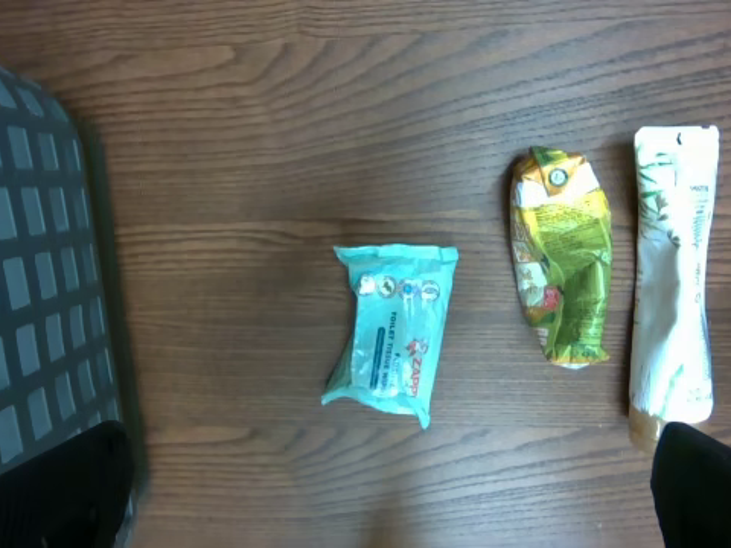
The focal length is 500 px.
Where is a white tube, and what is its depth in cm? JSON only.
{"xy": [672, 387], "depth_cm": 30.9}
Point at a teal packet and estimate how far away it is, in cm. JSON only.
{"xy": [401, 274], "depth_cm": 34.1}
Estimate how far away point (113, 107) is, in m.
0.36
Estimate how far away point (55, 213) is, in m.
0.29
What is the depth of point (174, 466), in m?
0.41
